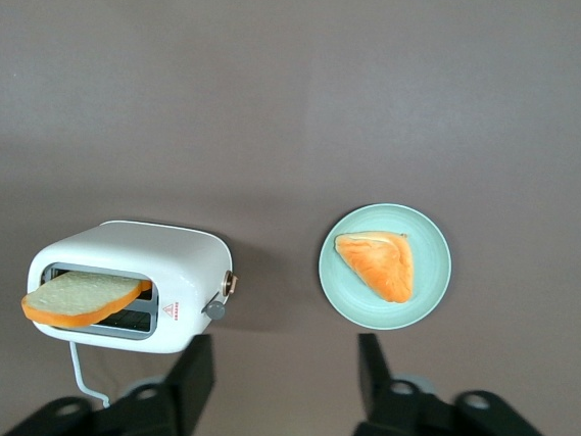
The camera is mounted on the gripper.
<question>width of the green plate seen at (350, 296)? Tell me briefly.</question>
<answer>Best guess: 0.201 m.</answer>
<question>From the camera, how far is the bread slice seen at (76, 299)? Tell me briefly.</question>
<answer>0.434 m.</answer>
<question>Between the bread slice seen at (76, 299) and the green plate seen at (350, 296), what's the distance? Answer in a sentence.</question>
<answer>I get 0.374 m.</answer>
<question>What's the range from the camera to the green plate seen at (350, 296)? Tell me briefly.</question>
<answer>About 0.618 m from the camera.</answer>
